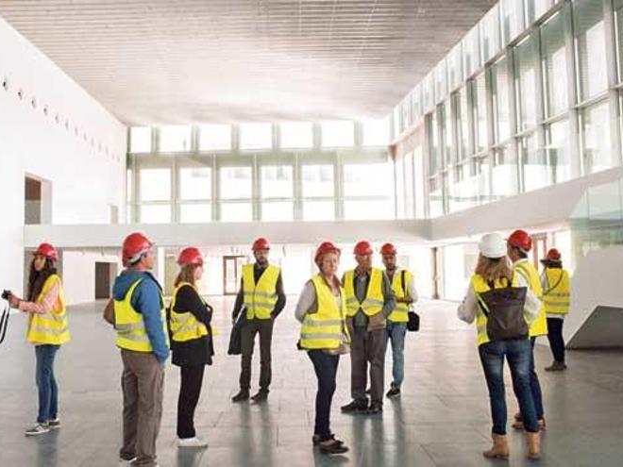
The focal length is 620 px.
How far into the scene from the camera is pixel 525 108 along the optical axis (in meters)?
21.7

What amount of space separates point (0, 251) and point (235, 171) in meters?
18.7

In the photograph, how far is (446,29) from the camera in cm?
2292

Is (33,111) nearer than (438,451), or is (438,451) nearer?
(438,451)

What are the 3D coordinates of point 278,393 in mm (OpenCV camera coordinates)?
(-375, 1840, 7151)

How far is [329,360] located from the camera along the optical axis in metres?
4.82

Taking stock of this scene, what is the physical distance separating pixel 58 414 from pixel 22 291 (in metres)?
19.7

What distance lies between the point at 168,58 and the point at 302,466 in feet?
75.1

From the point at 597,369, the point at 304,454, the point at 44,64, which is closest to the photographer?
the point at 304,454

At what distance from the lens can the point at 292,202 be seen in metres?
37.1

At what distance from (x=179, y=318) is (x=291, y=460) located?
1334 mm

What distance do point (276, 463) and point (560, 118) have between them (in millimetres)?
17749

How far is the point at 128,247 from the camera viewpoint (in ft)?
13.9

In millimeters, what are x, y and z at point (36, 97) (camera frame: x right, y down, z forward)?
(-11000, -5436, 24523)

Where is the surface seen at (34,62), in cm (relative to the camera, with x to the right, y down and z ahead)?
(-1090, -672, 2412)

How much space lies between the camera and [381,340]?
244 inches

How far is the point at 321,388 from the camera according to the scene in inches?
189

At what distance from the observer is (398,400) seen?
263 inches

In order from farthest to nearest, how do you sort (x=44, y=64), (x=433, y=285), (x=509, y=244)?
(x=433, y=285)
(x=44, y=64)
(x=509, y=244)

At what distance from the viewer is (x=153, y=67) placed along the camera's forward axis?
2596 cm

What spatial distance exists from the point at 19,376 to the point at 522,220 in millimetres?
14197

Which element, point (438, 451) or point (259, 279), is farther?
point (259, 279)

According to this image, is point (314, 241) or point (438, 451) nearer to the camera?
point (438, 451)
